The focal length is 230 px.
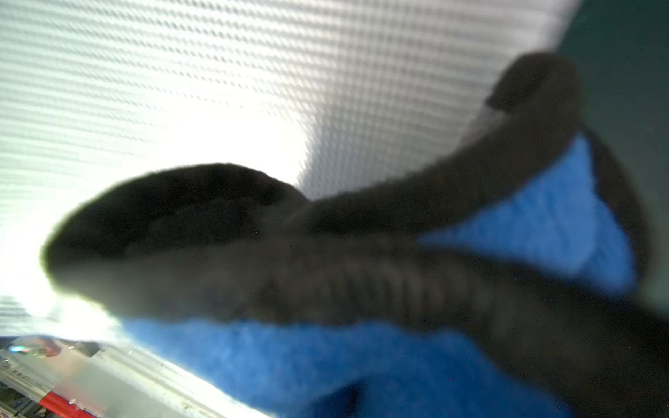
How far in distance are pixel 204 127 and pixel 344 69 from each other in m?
0.06

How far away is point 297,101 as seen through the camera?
0.08 m

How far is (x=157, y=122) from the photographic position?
10.4 centimetres

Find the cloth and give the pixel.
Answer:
[289, 361]

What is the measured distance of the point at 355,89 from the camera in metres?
0.08

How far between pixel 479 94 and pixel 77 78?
0.17 meters

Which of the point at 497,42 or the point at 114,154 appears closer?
the point at 497,42

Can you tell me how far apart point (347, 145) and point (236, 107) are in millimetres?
45

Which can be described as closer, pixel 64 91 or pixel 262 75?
pixel 262 75

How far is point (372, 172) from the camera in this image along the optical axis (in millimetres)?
89

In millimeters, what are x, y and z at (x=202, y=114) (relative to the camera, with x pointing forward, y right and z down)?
(96, -55, -35)

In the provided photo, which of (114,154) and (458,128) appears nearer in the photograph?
(458,128)

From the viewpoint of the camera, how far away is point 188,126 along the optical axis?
10.0 centimetres

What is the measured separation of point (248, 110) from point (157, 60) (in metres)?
0.04

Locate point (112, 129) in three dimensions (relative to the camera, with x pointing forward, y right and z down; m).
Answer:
(0.114, -0.109, -0.035)

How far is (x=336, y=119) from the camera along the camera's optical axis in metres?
0.08

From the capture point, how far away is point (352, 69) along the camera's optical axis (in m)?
0.07

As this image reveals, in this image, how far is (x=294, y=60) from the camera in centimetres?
7.8
